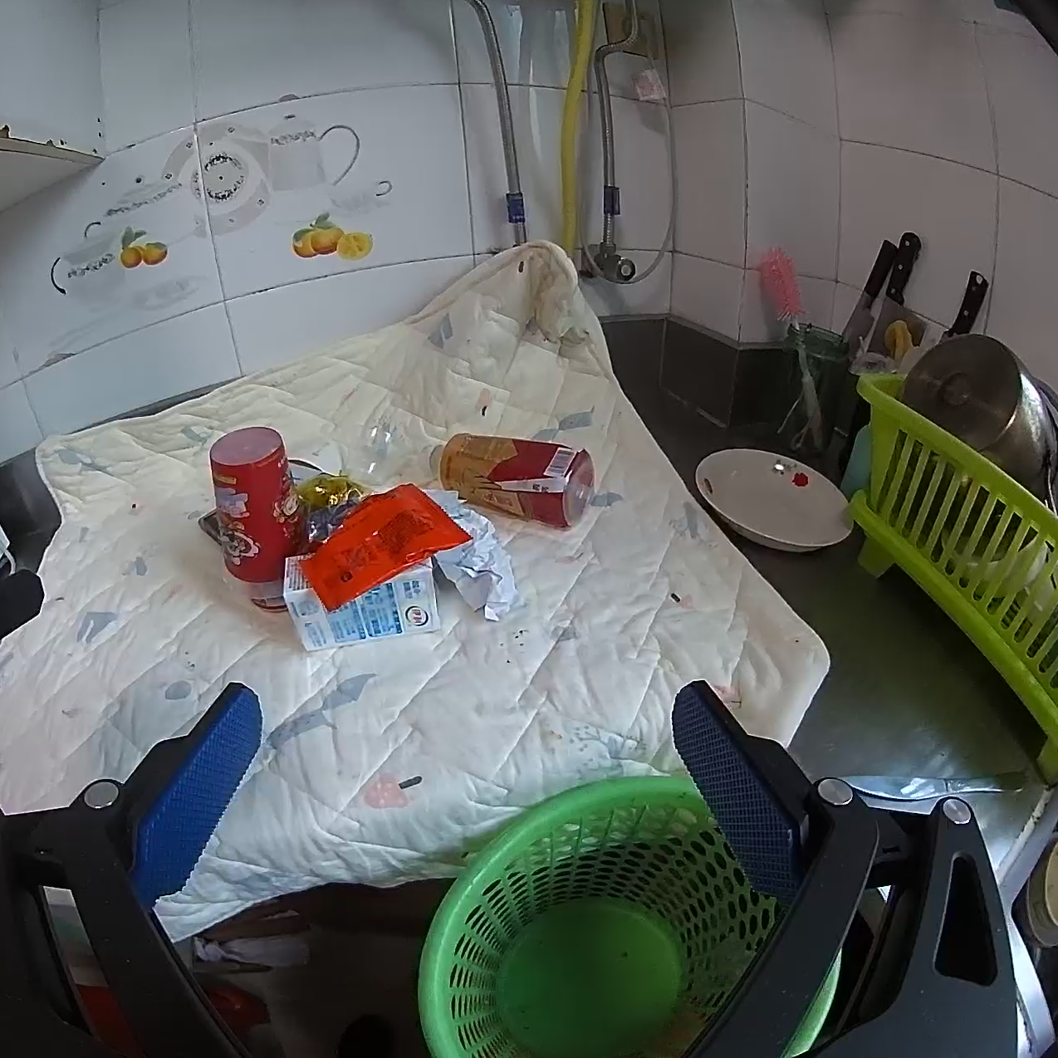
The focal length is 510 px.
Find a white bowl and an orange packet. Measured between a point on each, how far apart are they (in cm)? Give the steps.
White bowl: pixel (776, 501), depth: about 48.9 cm
Orange packet: pixel (392, 531), depth: about 35.7 cm
Difference across the image: about 39.8 cm
Depth difference = 48.9 - 35.7 = 13.2 cm
Straight-line distance = sqrt(difference across the image^2 + depth difference^2) = sqrt(39.8^2 + 13.2^2) = 41.9 cm
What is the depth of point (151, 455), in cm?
58.5
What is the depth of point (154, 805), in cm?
6.6
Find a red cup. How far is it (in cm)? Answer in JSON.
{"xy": [249, 463], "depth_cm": 32.8}
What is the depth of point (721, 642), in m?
0.345
